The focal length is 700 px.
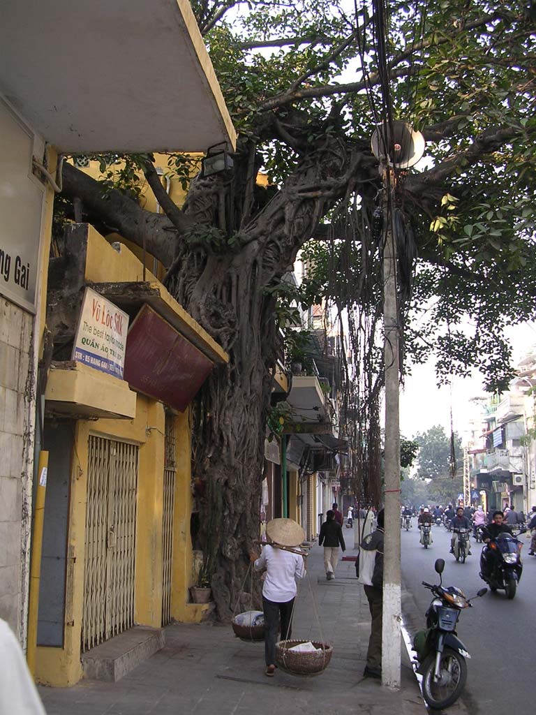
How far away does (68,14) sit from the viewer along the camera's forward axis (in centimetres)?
424

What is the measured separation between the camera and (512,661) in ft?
25.4

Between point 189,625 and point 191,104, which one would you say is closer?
point 191,104

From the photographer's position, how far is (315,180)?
10367 millimetres

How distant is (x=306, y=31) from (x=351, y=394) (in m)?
6.86

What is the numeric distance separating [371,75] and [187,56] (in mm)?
6545

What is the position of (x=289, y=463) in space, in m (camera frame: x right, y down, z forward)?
(0.64, 3.18, 20.83)

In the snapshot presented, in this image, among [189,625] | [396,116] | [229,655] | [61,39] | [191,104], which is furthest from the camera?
[396,116]

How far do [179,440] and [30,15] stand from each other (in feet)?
20.0

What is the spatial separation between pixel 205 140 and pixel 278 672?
4.94m

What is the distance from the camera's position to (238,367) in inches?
377

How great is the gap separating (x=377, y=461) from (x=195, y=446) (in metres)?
2.97

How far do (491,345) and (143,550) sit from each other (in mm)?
9977

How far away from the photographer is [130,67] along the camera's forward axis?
4.86 metres

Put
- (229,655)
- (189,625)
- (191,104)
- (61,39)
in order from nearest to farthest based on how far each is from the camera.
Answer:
(61,39)
(191,104)
(229,655)
(189,625)

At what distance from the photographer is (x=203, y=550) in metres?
9.33

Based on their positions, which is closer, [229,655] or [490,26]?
[229,655]

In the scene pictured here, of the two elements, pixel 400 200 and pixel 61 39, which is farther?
pixel 400 200

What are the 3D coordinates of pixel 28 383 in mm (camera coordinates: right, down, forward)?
(-1715, 187, 4984)

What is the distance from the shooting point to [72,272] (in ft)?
20.5

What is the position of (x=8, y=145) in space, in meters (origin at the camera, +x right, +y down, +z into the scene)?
(-1.81, -1.48, 4.85)

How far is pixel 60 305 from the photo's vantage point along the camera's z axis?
6109 millimetres

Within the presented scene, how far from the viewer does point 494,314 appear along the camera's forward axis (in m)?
14.5
